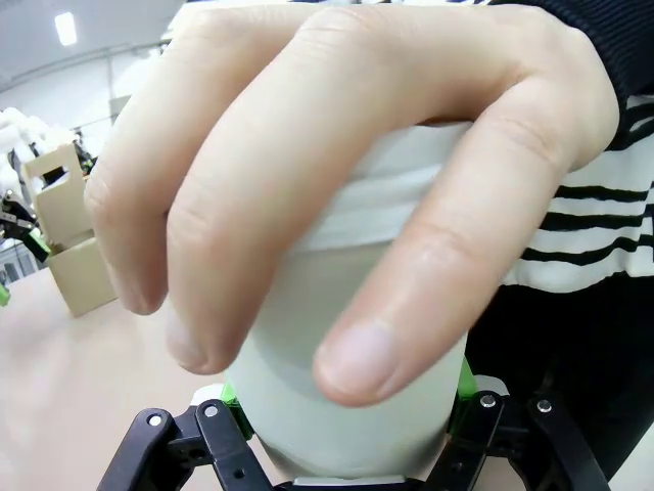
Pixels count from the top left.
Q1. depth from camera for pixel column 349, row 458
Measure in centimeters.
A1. 9.1 cm

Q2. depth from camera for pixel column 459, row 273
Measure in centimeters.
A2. 5.3 cm

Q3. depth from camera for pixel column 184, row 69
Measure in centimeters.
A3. 6.1 cm

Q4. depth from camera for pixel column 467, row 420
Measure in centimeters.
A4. 8.7 cm

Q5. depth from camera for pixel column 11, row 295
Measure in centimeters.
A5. 53.3 cm

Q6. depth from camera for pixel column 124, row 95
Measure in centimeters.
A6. 499.3 cm

